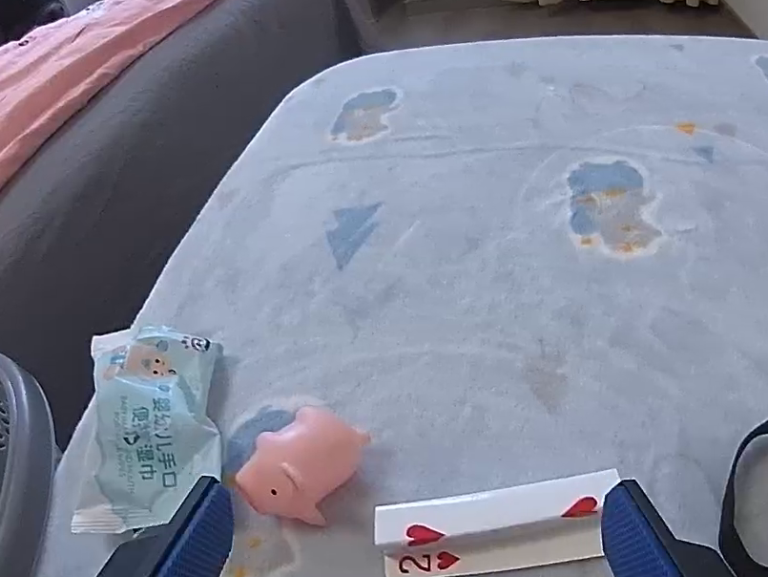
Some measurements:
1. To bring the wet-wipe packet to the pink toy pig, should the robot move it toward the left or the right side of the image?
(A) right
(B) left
A
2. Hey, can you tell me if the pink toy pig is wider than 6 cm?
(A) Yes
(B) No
B
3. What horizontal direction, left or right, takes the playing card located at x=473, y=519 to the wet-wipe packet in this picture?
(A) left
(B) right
A
